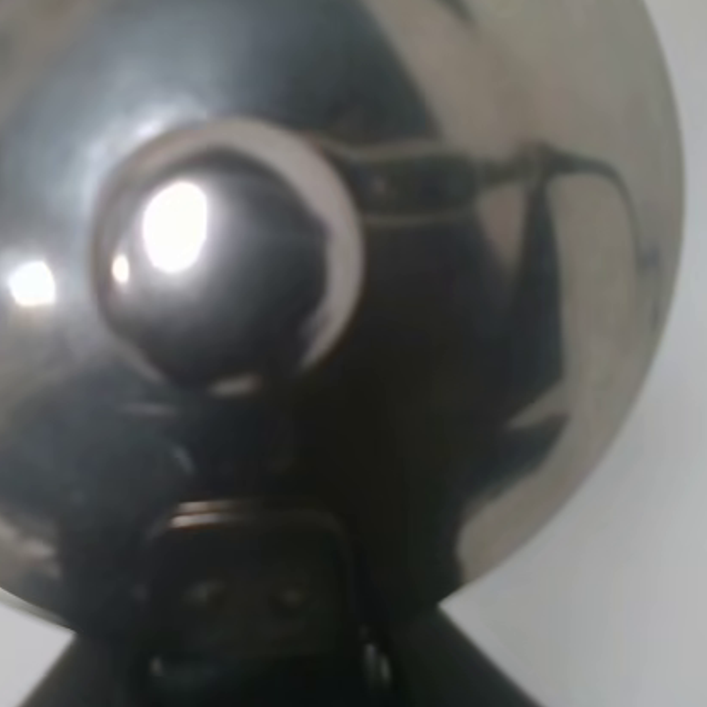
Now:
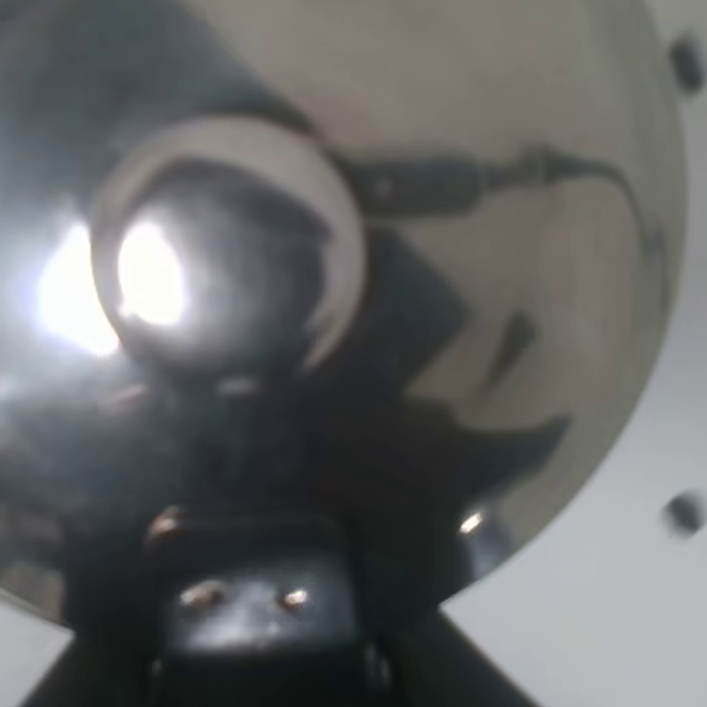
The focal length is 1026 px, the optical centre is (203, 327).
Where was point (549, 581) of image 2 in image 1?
out of view
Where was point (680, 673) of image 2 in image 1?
out of view
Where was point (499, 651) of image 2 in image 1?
out of view
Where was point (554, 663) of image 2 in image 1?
out of view
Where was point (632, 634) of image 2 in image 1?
out of view
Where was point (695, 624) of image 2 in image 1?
out of view
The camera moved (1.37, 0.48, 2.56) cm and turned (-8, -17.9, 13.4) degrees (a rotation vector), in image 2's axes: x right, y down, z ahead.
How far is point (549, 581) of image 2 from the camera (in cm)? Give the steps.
Match in image 1: out of view, so can't triangulate
Depth by eye ≈ 24.1 cm
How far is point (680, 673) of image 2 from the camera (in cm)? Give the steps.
Match in image 1: out of view, so can't triangulate
Depth by eye ≈ 24.5 cm
